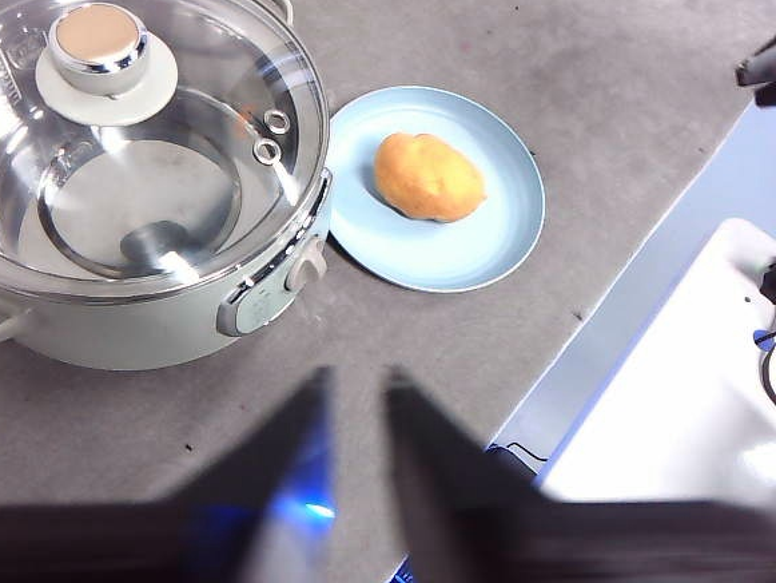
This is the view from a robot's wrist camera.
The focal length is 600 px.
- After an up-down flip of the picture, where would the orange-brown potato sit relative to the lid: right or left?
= right
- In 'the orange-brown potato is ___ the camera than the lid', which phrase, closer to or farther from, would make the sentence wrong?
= closer to
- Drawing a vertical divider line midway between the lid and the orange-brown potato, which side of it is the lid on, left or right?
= left
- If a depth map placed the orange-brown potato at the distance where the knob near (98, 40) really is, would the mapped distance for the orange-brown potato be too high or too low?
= too low
